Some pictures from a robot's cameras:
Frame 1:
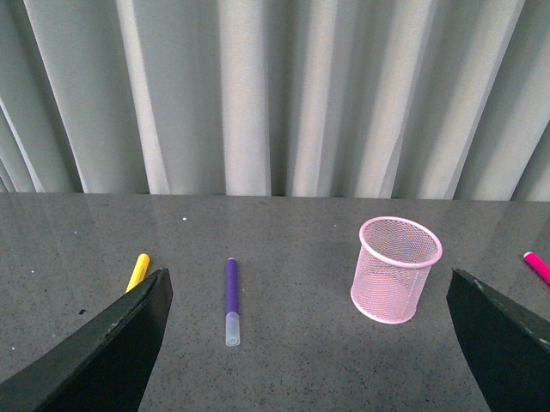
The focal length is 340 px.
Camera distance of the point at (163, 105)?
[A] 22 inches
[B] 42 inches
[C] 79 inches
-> A
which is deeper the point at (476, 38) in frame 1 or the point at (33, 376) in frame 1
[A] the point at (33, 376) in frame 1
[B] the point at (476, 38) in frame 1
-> B
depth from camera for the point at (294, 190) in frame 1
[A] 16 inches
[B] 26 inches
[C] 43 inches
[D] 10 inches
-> B
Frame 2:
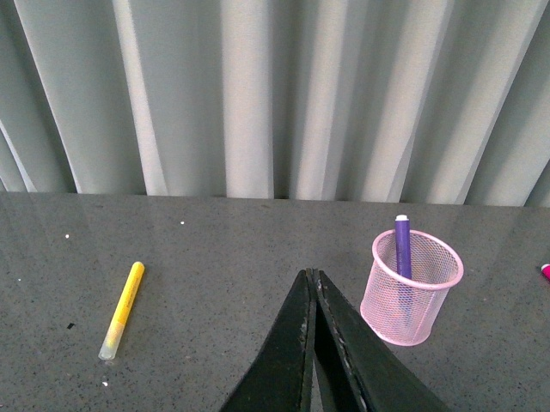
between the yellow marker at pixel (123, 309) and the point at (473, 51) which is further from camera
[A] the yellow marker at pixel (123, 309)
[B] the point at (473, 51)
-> B
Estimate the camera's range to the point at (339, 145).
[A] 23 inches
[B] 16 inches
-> A
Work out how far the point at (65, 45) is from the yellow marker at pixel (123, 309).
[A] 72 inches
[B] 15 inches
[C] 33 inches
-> B
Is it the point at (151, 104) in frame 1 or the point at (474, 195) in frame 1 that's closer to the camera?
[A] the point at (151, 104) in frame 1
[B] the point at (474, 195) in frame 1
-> A
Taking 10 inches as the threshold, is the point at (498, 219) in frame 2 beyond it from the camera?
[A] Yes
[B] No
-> A
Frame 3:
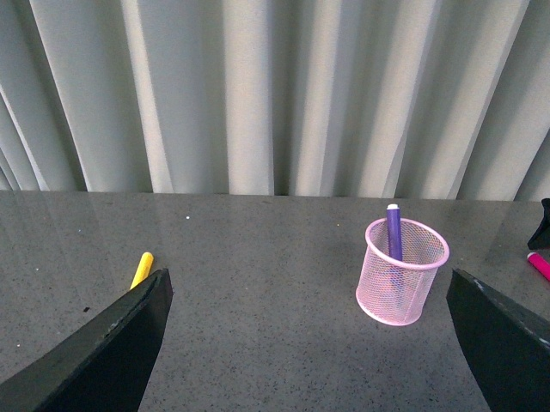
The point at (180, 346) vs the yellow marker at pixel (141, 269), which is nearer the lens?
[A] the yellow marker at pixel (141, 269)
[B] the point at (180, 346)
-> B
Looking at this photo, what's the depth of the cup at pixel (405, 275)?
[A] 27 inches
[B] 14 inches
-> B
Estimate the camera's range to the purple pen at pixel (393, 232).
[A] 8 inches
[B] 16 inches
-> B
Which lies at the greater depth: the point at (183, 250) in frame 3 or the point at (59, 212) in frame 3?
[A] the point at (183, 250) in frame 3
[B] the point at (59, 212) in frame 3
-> B
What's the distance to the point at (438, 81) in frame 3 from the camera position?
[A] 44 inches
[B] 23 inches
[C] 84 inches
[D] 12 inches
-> B
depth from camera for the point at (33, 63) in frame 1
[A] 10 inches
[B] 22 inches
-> B
